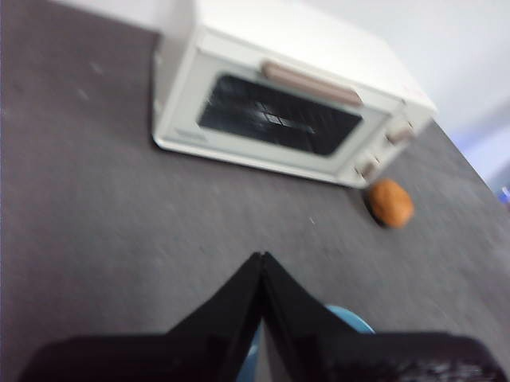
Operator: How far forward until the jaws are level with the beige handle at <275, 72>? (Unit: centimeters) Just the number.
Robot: 31.7
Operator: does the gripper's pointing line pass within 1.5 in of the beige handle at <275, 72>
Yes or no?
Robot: No
